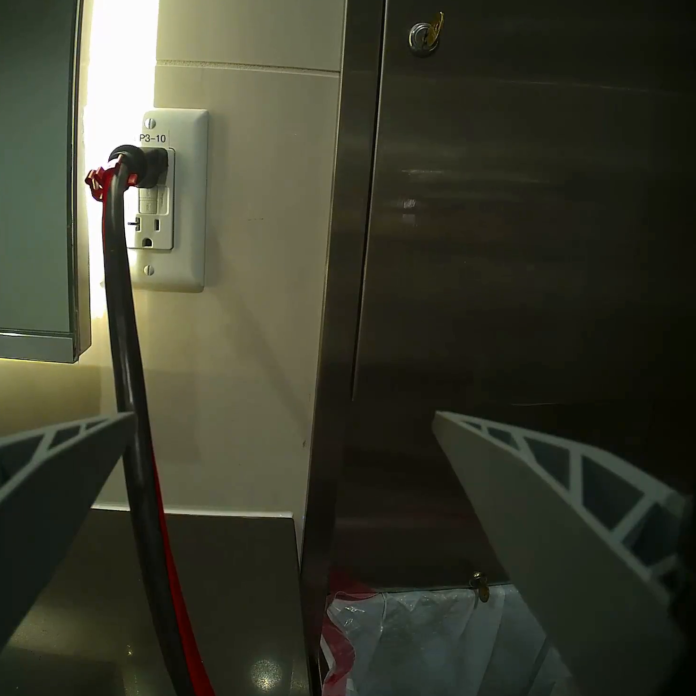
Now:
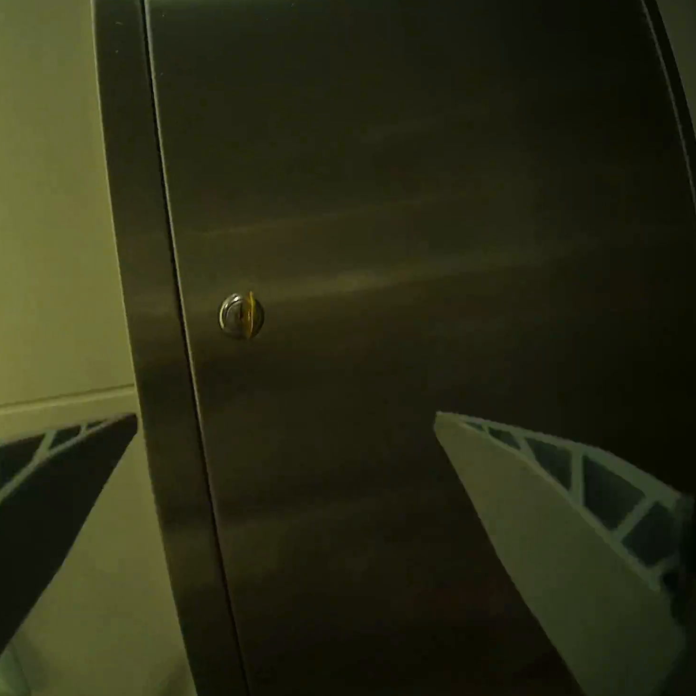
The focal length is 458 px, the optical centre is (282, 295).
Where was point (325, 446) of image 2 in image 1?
[459, 153]
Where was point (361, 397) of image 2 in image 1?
[493, 126]
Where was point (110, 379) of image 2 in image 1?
[325, 66]
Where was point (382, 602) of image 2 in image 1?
[468, 288]
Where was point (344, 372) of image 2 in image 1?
[486, 104]
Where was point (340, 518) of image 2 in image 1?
[456, 210]
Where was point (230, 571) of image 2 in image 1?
[371, 221]
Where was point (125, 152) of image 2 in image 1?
out of view
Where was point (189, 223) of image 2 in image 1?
out of view
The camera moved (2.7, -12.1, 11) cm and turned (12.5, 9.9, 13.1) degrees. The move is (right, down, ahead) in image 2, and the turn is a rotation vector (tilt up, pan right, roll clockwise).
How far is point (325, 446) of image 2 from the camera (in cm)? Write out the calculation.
Same point in image 1: (459, 153)
Lens distortion: small
With the camera's turn undone = (459, 153) rotated by (-12.5, -9.9, -13.1) degrees = (345, 236)
Disparity in y = 236 − 446 = -210 px
Pixels from centre = 236 − 295 = -59 px
Depth = (focal length × move down − pixels from centre × move ahead) / disparity = (458 × (-12.1) − (-59) × 11) / (-210) = (-5541.8 − (-649)) / (-210) = -4892.8 / (-210) = 23.3 cm
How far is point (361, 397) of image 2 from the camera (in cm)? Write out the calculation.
Same point in image 1: (493, 126)
Lens distortion: too large to triangulate
Estimated depth ≈ 23.3 cm
